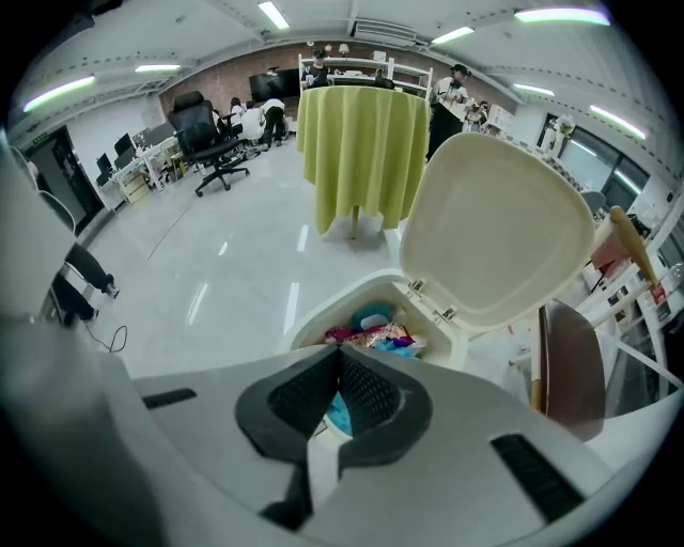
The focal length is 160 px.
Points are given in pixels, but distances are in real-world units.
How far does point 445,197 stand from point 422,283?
14.8cm

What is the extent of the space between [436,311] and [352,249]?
2.216ft

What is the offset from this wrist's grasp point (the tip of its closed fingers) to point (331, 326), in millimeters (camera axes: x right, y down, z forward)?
(-14, 66, 211)

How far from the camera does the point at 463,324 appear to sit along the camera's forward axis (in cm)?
21.4

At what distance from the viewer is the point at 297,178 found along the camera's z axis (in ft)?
4.91

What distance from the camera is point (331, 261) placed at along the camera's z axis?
2.746 feet

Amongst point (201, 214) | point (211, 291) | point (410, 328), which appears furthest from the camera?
point (201, 214)

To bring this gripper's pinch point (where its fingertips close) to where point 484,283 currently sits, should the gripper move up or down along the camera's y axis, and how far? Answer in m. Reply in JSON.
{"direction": "up", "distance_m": 0.030}

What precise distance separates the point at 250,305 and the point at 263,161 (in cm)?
227.2

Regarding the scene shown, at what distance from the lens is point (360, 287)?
28.5 centimetres

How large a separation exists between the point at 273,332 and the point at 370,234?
29.60 inches

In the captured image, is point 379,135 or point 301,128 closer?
point 379,135

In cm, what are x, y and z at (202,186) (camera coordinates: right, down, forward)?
(-157.3, -92.3, 136.1)

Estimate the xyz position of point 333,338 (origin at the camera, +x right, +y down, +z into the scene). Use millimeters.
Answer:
(-17, 150, 327)

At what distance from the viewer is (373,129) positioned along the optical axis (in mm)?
476

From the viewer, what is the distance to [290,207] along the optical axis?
3.775ft

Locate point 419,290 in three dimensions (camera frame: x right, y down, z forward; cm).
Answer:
(13.7, 3.9, 26.6)

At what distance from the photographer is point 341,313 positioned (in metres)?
0.30

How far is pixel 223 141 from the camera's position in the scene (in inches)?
51.82

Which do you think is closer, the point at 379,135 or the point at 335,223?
the point at 379,135

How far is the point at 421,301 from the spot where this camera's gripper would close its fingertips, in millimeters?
211

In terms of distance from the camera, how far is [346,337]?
325 millimetres

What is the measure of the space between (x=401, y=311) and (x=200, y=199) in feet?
7.10

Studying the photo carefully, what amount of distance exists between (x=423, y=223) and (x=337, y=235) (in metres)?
0.74

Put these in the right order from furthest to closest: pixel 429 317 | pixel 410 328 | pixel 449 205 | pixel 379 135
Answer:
1. pixel 379 135
2. pixel 410 328
3. pixel 429 317
4. pixel 449 205

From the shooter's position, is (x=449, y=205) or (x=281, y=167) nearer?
(x=449, y=205)

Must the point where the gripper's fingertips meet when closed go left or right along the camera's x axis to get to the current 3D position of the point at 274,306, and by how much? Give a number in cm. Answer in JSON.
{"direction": "left", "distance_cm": 29.7}
